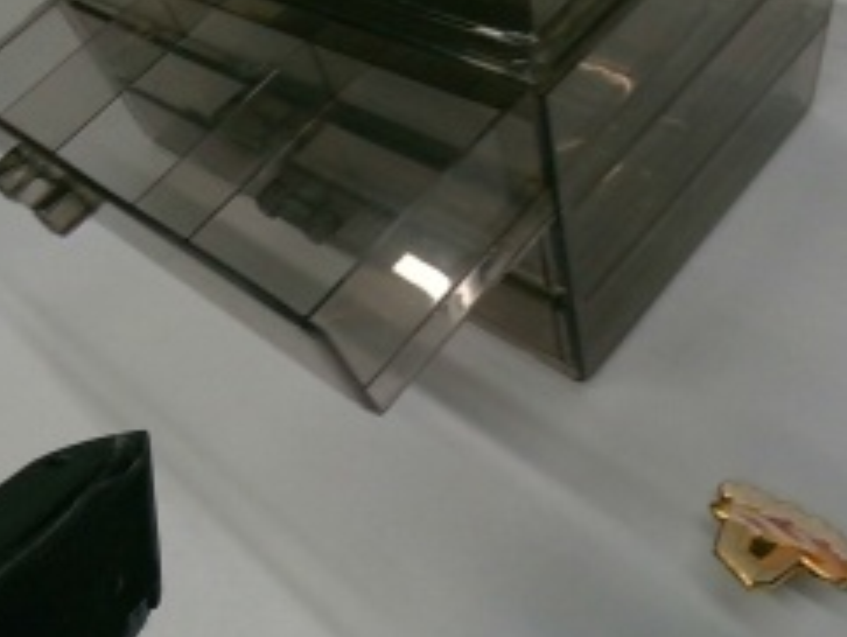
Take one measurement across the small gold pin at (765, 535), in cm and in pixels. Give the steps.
Physical size ≈ 2.9 cm
Opposite edges: (715, 535), (838, 535)
Apparent size = 838 - 715 = 123 px
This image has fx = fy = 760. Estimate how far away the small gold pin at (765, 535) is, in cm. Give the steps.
Depth = focal length × physical size / apparent size = 760 × 2.9 / 123 = 17.9 cm
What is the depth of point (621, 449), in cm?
21.1
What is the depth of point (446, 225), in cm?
14.5
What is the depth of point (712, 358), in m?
0.22
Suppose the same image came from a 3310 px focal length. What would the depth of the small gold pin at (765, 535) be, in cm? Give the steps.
Depth = focal length × physical size / apparent size = 3310 × 2.9 / 123 = 78.0 cm
